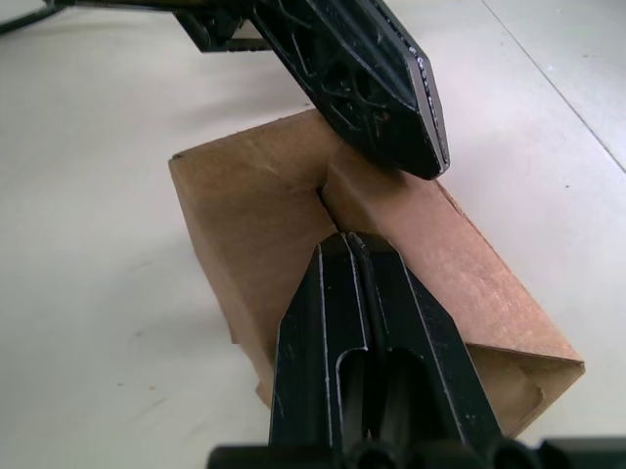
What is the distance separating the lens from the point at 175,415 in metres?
0.121

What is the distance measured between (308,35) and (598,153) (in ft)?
0.722

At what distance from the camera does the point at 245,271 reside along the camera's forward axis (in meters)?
0.096

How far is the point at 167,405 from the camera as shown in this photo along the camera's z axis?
122mm

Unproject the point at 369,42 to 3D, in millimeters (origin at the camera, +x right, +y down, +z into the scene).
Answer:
(13, -47, 92)

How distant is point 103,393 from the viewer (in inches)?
4.77

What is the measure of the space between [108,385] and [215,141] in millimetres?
86

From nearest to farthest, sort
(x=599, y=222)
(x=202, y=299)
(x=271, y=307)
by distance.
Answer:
1. (x=271, y=307)
2. (x=202, y=299)
3. (x=599, y=222)

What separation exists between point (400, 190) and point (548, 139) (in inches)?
6.96

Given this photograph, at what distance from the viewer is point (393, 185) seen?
110 mm

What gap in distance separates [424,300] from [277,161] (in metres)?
0.063

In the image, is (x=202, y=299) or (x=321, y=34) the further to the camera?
(x=202, y=299)

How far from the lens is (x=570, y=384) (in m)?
0.089

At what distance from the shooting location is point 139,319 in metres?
0.131

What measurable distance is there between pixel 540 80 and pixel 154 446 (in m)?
0.306

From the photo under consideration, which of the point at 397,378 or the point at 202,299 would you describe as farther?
the point at 202,299

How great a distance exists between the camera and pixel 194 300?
0.136 m

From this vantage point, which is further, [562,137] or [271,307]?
[562,137]

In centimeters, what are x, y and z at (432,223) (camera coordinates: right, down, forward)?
(3.2, -0.3, 10.5)

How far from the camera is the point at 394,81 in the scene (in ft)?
0.306

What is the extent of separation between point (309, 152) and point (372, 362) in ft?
0.239

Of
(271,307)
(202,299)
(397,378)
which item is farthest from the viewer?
(202,299)

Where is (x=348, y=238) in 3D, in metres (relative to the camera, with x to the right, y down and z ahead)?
(0.009, 0.001, 0.099)
